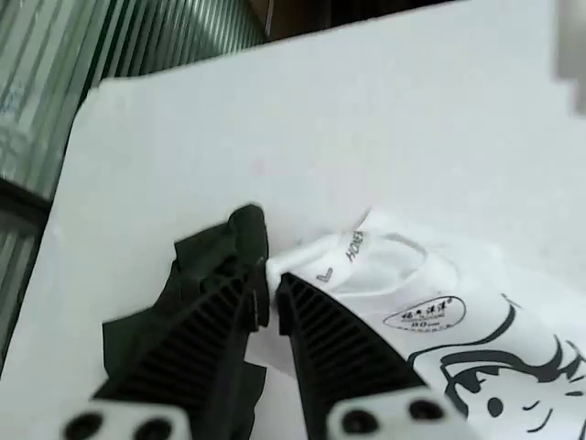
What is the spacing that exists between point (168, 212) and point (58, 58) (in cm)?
36.0

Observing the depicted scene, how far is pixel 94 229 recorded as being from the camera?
1.652 ft

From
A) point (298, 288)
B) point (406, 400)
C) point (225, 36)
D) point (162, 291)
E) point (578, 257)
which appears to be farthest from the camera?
point (225, 36)

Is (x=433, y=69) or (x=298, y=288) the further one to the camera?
(x=433, y=69)

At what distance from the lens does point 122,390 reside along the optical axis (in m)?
0.082

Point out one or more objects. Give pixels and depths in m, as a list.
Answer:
- crumpled black shirt (240, 228): 0.402 m

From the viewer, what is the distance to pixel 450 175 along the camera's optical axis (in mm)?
371

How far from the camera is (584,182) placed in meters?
0.328

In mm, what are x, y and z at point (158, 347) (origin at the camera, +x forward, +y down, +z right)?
(93, 28, -30)

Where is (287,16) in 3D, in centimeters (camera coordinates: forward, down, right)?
(143.8, -70.8, -1.8)

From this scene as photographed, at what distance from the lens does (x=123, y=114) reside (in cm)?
56.9

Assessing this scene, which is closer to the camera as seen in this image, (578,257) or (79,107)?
(578,257)

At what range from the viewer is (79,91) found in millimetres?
655

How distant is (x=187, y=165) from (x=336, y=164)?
0.606ft

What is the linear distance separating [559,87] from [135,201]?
454 mm

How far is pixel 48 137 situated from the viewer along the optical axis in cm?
60.5

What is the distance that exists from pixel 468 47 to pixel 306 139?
0.185 metres

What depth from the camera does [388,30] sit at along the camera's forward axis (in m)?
0.462
